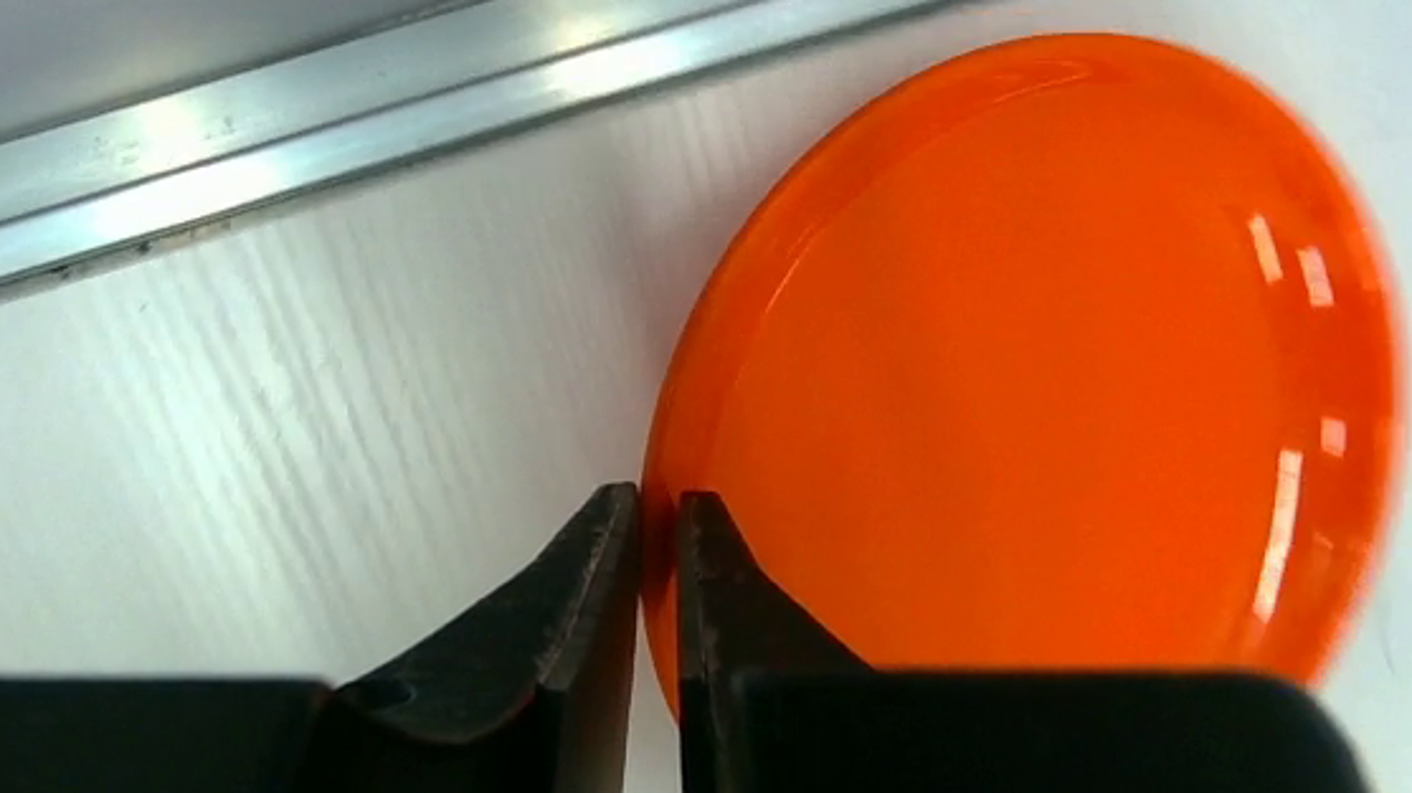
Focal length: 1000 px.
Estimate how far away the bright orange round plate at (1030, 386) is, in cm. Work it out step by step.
True span ≈ 13.6 cm
Edge pixels: (671, 372), (1396, 352)
Span in pixels = √((1396 - 671)² + (372 - 352)²) = 725 px
Distance = focal length · true span / span in pixels = 1000 · 13.6 / 725 = 18.8 cm
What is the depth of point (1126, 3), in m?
0.185
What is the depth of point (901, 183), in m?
0.171
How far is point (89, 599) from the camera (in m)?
0.178
